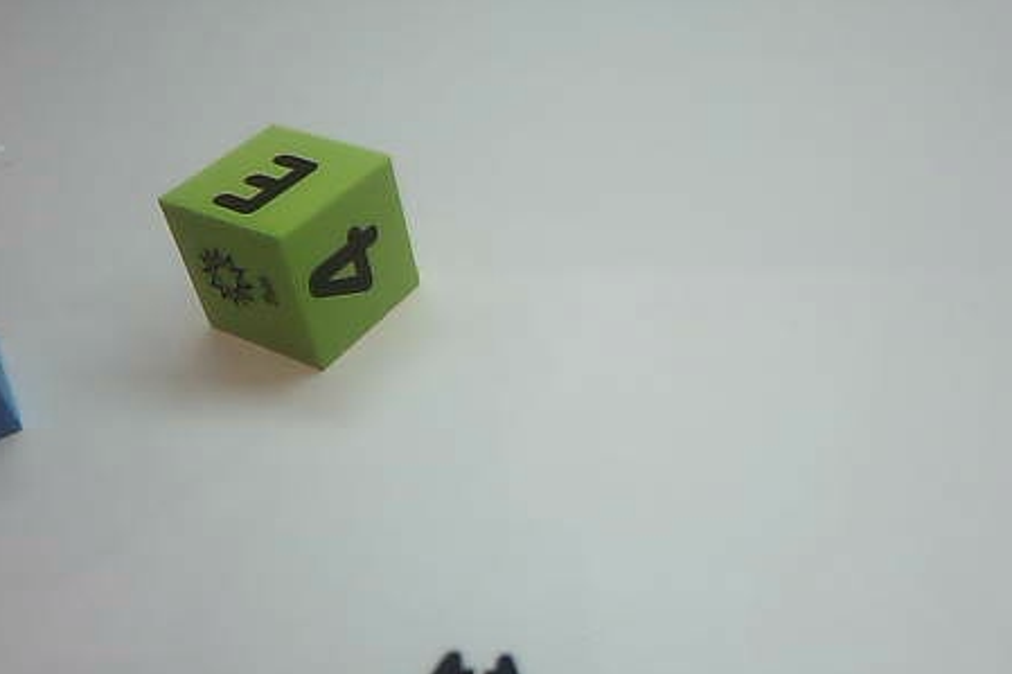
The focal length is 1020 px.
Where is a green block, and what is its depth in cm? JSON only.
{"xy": [289, 233], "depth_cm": 29.0}
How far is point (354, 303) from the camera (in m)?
0.322
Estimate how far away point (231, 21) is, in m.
0.552
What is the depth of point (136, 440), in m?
0.300
